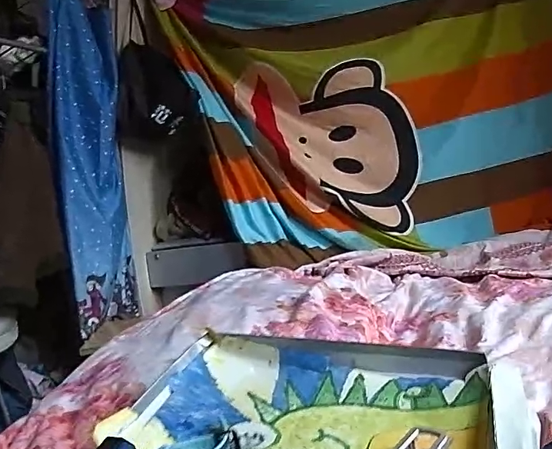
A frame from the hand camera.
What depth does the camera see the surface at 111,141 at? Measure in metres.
1.344 m, roughly.
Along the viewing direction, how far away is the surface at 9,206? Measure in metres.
Roughly 1.064 m from the viewpoint.
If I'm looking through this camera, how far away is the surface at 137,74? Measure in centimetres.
Around 150.7 cm.
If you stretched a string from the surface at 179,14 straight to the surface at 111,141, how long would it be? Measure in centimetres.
Close to 73.1 cm.
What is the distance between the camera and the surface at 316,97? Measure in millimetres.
Approximately 1731 mm.
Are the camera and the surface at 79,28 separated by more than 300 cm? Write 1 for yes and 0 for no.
0
